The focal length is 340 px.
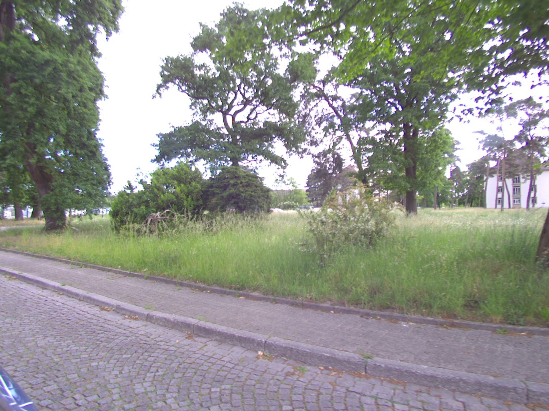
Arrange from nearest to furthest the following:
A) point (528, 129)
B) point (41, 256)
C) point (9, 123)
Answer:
point (41, 256), point (9, 123), point (528, 129)

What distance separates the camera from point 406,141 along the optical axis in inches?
1334

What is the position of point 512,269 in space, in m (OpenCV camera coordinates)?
(3.84, 1.00, 5.59)

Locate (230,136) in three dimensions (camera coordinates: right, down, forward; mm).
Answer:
(-2909, -4391, 22394)

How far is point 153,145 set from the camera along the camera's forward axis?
90.9 ft

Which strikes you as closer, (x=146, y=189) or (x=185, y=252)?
(x=185, y=252)

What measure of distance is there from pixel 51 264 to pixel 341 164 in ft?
104

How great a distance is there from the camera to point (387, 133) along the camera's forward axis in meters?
33.7

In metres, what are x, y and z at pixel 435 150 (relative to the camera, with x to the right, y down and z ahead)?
(14.15, -4.65, 30.21)

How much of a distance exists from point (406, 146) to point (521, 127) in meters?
36.3

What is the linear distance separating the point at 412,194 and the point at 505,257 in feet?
100.0

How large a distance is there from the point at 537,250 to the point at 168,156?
19.2 meters

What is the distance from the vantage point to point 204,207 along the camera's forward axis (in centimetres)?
1817

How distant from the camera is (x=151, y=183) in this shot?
1652 cm

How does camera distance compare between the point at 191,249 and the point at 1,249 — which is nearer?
the point at 191,249

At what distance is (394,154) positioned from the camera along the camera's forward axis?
33.2 meters

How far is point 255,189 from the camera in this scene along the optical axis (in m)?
15.9

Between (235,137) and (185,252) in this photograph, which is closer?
(185,252)

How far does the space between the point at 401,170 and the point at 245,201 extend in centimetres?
2207

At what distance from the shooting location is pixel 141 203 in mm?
15608

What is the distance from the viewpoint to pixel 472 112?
6.63m

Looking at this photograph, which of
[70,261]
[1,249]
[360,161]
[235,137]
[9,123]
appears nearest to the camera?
[70,261]

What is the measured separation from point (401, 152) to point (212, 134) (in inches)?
798
